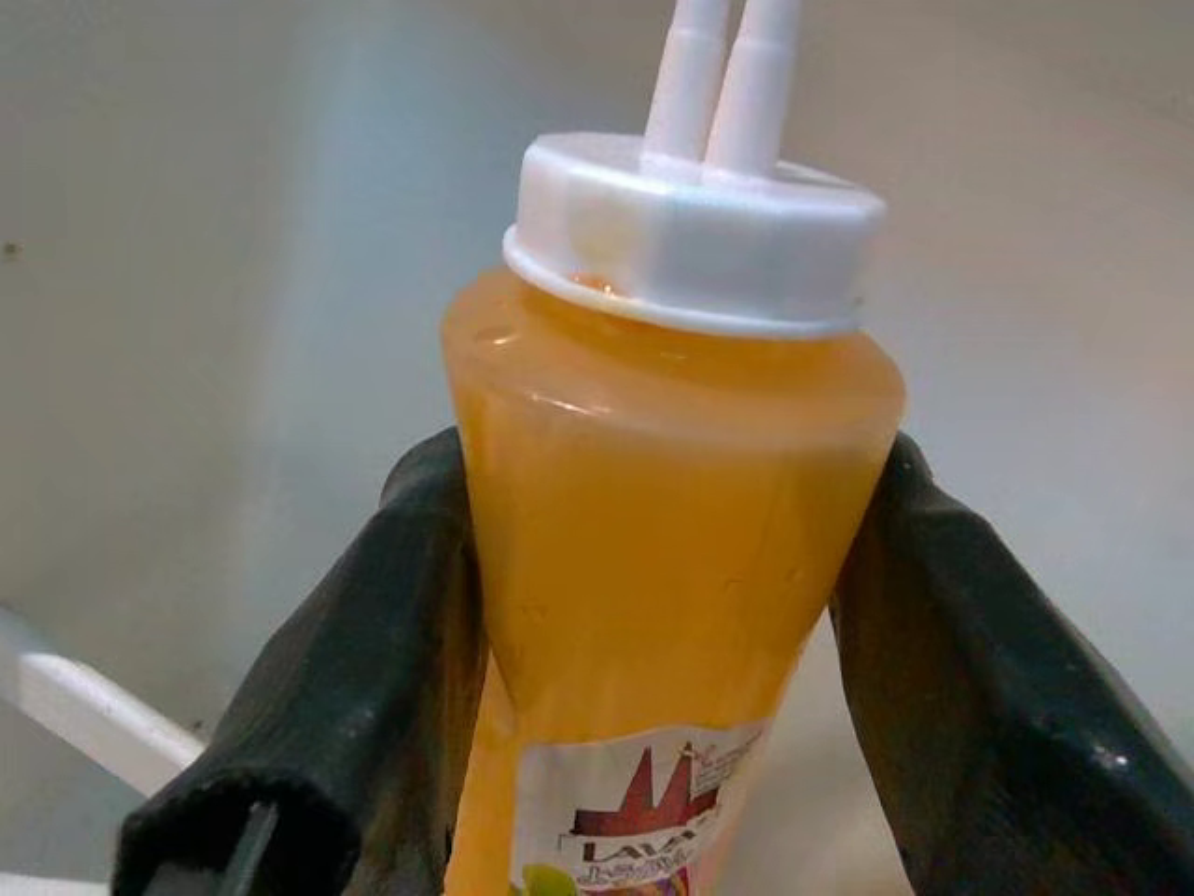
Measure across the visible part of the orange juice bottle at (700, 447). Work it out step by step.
Physical span ≈ 4.1 cm
Edge pixels: (465, 448), (889, 447)
Span in the image = sqrt((889 - 465)^2 + (448 - 447)^2) = 424 px
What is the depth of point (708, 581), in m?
0.069
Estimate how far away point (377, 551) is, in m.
0.066
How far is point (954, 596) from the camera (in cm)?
6.3
